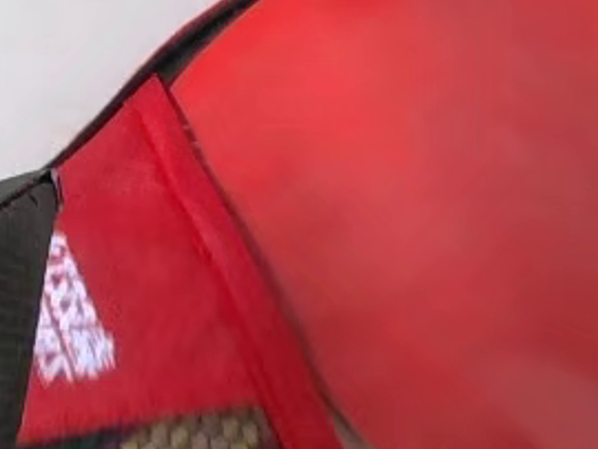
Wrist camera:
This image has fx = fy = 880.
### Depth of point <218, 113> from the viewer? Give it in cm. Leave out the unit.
21.0

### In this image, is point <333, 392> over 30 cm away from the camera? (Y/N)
N

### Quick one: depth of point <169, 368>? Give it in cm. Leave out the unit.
18.4

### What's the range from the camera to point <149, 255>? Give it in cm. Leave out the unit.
19.2

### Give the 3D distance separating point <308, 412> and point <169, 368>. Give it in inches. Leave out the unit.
1.2

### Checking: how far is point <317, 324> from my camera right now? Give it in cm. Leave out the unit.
19.4

